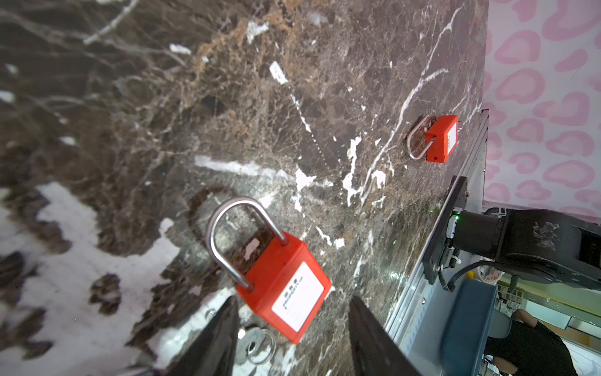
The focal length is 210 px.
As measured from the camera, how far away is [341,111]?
0.14 m

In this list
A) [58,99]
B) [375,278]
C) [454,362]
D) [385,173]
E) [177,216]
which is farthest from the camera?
[454,362]

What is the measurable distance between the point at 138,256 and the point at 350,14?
0.557ft

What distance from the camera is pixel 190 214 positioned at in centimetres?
9.0

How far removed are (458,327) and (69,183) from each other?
715mm

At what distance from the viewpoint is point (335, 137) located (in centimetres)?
14.5

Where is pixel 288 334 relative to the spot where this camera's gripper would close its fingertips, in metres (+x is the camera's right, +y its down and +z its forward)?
(-0.001, 0.023, 0.019)

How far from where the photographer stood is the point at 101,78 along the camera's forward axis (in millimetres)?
66

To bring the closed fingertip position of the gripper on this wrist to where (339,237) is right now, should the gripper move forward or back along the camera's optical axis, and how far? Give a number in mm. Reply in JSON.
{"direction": "forward", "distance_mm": 72}

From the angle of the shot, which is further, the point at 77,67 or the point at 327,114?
the point at 327,114

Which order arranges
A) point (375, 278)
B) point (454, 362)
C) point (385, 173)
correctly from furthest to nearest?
1. point (454, 362)
2. point (375, 278)
3. point (385, 173)

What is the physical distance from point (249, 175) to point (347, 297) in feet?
0.48

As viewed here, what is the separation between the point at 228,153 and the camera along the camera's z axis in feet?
0.32

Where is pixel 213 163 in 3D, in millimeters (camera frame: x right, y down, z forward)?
(-35, -10, 93)

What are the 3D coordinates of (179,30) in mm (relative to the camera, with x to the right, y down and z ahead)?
(-41, -54, 77)

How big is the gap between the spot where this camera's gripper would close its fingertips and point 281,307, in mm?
14

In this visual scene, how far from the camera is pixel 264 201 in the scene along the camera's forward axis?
11.4 cm

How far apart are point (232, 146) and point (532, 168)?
744mm

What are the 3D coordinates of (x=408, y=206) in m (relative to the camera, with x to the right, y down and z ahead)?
(0.139, 0.021, 0.252)

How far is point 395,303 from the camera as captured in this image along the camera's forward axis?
10.99 inches

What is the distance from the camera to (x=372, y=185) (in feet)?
0.62

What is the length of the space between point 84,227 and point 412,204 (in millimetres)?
290

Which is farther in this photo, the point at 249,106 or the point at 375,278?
the point at 375,278

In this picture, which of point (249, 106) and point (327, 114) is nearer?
point (249, 106)

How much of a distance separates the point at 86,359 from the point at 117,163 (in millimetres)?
66

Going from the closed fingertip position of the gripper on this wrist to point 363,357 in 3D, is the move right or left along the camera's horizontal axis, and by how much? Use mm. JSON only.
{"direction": "right", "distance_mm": 28}

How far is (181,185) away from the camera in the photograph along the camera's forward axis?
0.09 m
